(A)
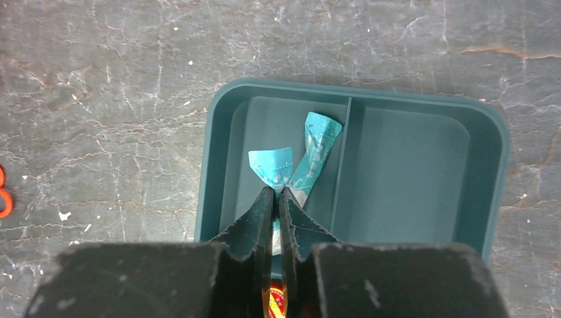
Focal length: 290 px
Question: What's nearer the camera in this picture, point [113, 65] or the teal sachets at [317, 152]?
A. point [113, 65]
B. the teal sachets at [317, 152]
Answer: B. the teal sachets at [317, 152]

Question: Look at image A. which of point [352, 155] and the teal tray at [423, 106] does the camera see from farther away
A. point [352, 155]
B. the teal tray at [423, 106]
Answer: A. point [352, 155]

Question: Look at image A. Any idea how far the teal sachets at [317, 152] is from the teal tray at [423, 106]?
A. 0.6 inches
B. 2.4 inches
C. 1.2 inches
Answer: B. 2.4 inches

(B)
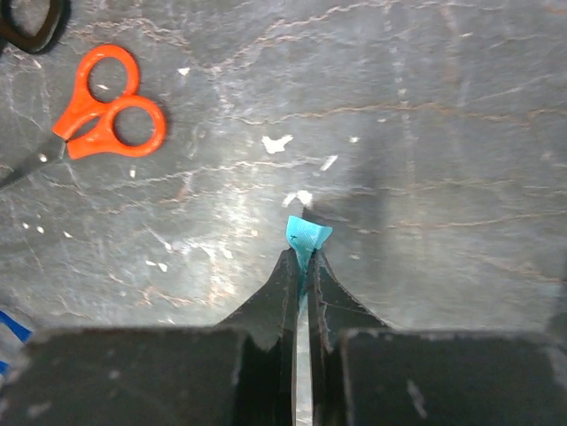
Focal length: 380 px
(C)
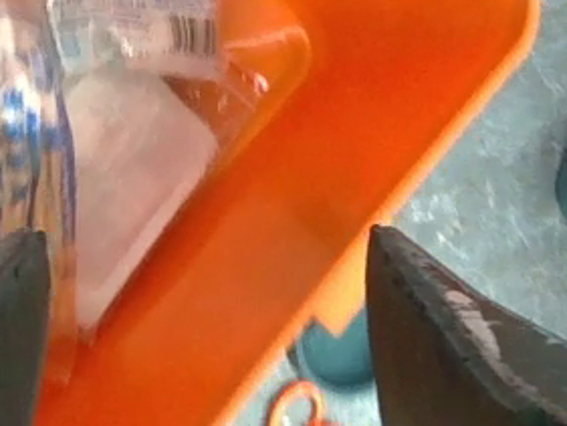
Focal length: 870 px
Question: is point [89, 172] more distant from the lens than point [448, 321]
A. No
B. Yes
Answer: B. Yes

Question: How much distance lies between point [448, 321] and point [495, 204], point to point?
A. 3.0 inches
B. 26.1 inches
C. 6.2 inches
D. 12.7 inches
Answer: D. 12.7 inches

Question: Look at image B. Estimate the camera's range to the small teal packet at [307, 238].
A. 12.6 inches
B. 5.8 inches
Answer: B. 5.8 inches

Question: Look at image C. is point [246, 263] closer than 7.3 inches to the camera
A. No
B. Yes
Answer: A. No

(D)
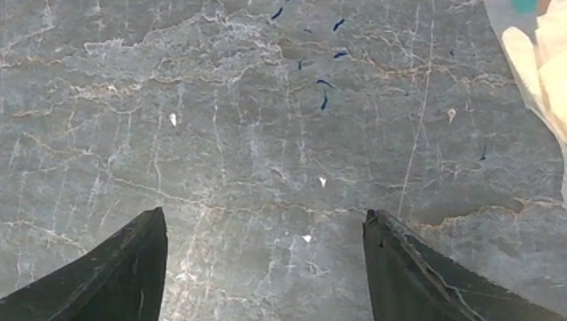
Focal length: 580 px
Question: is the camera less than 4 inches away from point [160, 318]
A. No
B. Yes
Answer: A. No

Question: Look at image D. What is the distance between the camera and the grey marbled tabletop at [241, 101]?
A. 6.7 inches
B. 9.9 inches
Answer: B. 9.9 inches

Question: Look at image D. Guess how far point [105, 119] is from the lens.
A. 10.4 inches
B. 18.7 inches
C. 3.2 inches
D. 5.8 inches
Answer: A. 10.4 inches

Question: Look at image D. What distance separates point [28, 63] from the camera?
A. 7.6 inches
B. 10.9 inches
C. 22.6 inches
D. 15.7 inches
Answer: B. 10.9 inches

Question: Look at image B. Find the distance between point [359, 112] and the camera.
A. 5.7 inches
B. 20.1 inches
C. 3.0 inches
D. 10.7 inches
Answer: A. 5.7 inches

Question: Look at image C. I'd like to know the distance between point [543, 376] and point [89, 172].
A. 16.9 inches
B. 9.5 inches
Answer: B. 9.5 inches

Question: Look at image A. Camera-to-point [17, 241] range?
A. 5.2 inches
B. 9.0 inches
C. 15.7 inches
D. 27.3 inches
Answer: B. 9.0 inches

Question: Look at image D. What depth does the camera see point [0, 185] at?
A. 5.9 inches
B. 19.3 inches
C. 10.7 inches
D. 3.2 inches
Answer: C. 10.7 inches

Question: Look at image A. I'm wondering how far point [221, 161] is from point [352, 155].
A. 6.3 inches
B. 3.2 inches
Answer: B. 3.2 inches

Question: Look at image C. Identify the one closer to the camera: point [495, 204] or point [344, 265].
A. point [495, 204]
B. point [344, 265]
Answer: B. point [344, 265]

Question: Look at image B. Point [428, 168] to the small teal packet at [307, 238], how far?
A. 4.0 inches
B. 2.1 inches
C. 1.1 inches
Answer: B. 2.1 inches

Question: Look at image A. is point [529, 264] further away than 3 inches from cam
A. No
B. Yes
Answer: B. Yes

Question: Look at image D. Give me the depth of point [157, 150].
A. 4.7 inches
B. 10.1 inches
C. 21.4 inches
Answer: B. 10.1 inches

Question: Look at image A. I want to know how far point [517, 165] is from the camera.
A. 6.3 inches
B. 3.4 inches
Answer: A. 6.3 inches

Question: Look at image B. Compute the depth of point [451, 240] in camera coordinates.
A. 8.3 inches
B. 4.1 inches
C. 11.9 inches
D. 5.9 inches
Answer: D. 5.9 inches

